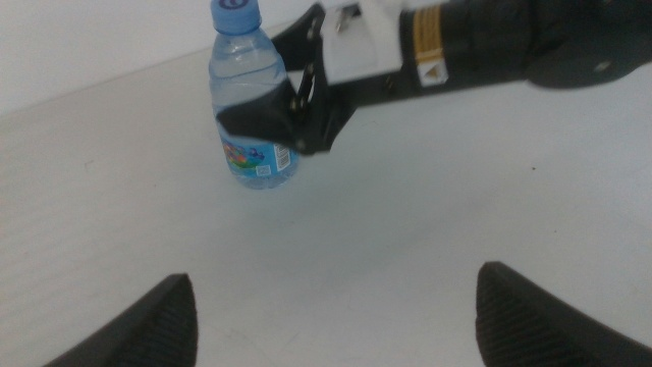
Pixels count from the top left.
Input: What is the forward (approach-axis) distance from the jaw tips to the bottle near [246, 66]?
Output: ~226 mm
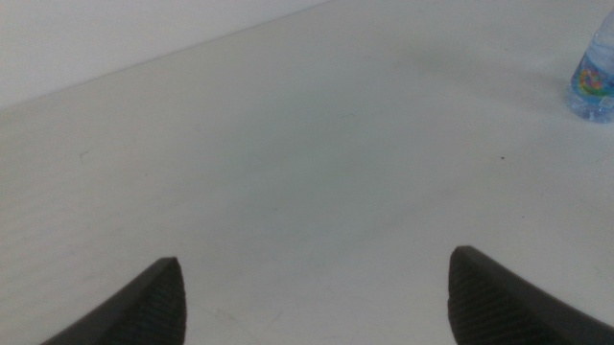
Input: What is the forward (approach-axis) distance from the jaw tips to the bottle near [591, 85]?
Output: ~323 mm
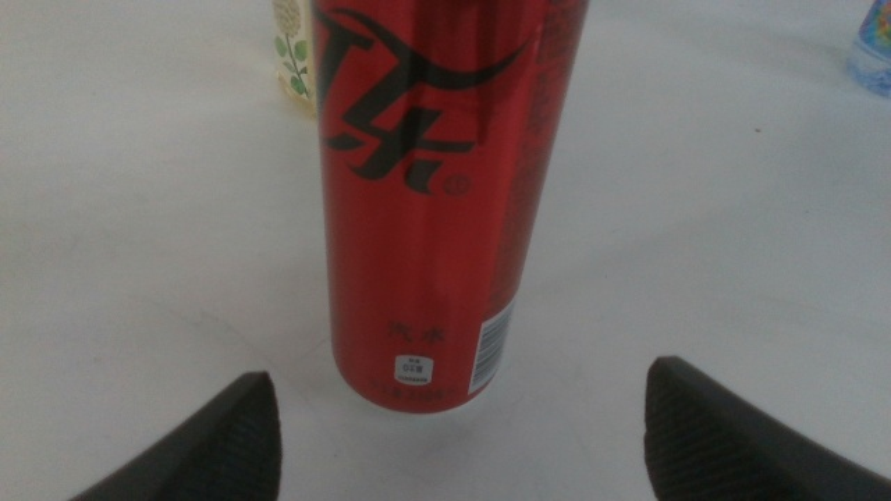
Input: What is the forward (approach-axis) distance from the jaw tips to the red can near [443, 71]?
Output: ~21 mm
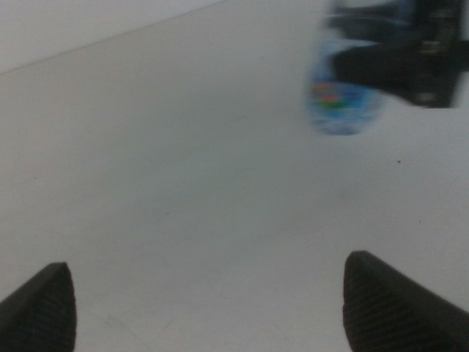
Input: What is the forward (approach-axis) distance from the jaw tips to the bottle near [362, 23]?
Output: ~260 mm
